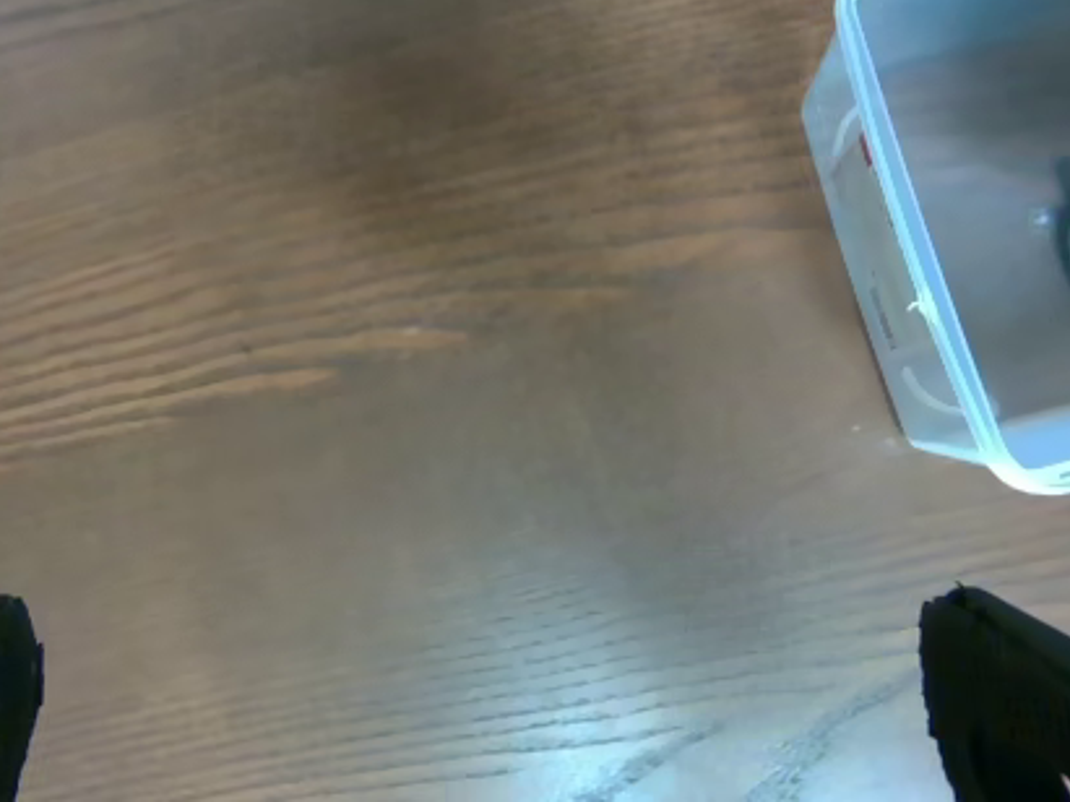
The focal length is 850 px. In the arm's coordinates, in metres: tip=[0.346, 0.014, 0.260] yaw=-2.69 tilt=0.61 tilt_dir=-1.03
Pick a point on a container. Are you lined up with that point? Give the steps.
Container: pixel (951, 110)
Where the gripper would land if it went straight down: (551, 509)
Gap right in the picture: about 0.178 m
Gap up in the picture: about 0.175 m
Picture right, in the arm's axes = (cos(yaw), sin(yaw)) = (cos(-2.69), sin(-2.69)) = (-0.900, -0.436)
Picture up, in the arm's axes = (-sin(yaw), cos(yaw)) = (0.436, -0.900)
Move = gap right * picture right + gap up * picture up = 0.178 * (-0.900, -0.436) + 0.175 * (0.436, -0.900) = (-0.084, -0.235) m
New position = tip + move = (0.346, 0.014) + (-0.084, -0.235) = (0.262, -0.221) m
Distance to move = sqrt((-0.084)^2 + (-0.235)^2) = 0.250 m
Lined up (within 0.02 m)? 0.250 >= 0.02, so no
